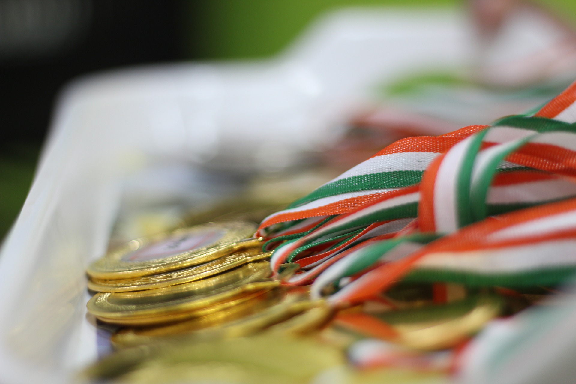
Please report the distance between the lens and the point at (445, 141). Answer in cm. It's 19.8 cm away.
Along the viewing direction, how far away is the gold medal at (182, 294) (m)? Estimated at 0.189 m.
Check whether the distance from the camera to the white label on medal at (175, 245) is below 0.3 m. Yes
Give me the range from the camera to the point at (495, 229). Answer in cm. Its depth is about 17.2 cm.
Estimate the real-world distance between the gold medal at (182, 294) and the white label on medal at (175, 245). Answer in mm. The distance is about 28 mm.
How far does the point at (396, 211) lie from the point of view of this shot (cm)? Somewhere near 19.2 cm.
